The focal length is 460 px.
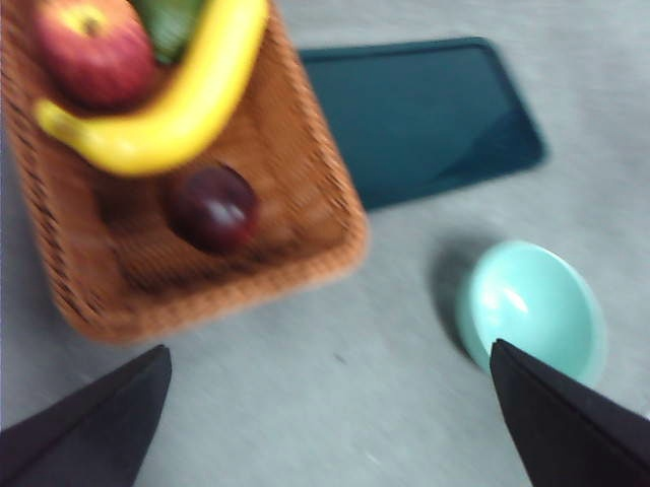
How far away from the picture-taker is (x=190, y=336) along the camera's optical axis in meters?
0.32

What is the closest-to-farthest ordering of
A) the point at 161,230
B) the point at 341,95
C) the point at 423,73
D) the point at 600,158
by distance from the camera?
1. the point at 161,230
2. the point at 341,95
3. the point at 423,73
4. the point at 600,158

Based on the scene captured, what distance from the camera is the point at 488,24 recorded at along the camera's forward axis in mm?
540

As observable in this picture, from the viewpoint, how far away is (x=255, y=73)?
37.4cm

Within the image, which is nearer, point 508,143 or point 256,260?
point 256,260

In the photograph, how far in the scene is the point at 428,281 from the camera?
0.40 metres

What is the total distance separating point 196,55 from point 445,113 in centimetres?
25.2

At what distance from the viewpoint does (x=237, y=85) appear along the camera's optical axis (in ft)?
1.10

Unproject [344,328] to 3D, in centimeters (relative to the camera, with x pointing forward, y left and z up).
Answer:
(36.3, -1.0, -6.6)

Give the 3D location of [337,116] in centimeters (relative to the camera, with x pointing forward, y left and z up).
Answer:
(41.9, -0.5, 11.6)

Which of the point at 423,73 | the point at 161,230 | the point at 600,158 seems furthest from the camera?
the point at 600,158

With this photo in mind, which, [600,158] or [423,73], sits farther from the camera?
[600,158]

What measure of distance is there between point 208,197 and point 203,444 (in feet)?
0.53

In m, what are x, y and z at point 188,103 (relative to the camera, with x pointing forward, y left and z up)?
(0.317, 0.099, 0.096)

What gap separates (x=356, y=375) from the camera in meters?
0.35

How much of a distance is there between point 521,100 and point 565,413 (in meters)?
0.49

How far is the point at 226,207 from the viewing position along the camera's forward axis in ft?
0.94

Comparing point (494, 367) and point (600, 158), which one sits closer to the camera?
point (494, 367)

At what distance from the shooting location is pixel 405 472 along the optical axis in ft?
1.13

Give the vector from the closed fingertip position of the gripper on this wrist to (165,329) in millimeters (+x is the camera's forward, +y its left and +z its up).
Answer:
(141, 97, -19)

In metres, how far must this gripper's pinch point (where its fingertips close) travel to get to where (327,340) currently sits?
0.24

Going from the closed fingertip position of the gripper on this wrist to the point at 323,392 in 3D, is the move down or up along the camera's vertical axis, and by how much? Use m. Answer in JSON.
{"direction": "down", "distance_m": 0.080}

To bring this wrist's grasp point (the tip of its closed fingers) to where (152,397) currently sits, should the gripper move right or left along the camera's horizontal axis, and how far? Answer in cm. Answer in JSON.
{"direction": "left", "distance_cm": 4.4}

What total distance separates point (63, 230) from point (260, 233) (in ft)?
0.44

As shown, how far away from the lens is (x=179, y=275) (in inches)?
12.73

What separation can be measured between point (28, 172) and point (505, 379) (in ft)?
0.89

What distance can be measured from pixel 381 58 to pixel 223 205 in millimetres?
263
